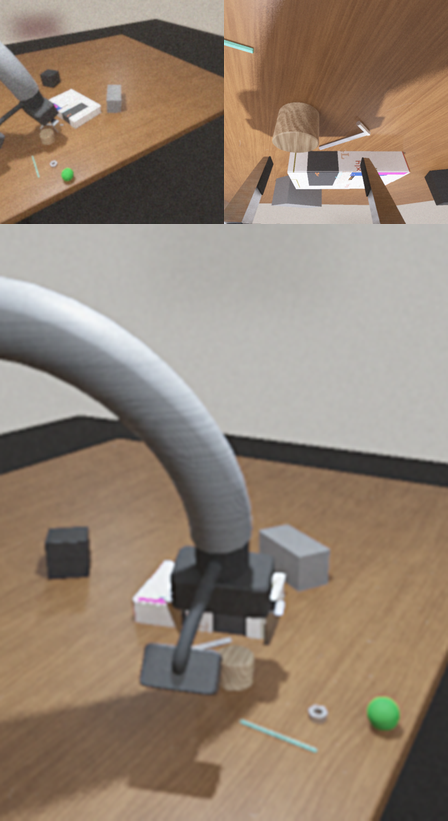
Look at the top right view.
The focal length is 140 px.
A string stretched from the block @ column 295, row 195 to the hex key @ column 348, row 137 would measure twenty-two centimetres.
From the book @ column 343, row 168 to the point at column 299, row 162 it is six centimetres.
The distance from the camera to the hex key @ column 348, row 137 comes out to eighteen centimetres.
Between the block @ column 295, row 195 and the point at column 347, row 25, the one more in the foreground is the point at column 347, row 25.
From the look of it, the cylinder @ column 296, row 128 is eleven centimetres from the camera.
